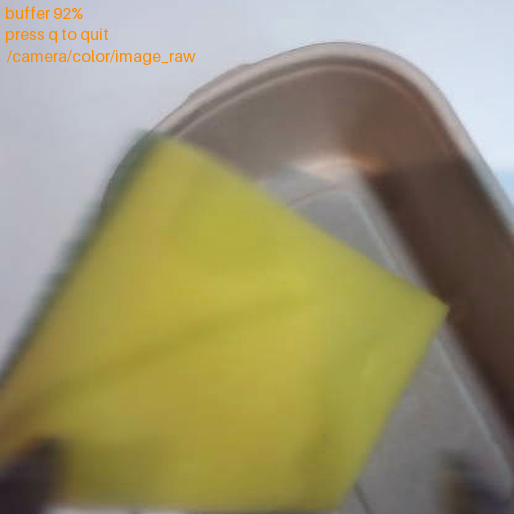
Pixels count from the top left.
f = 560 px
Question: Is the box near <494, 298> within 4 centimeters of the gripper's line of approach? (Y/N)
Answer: N

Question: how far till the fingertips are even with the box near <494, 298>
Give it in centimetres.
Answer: The box near <494, 298>: 7 centimeters.

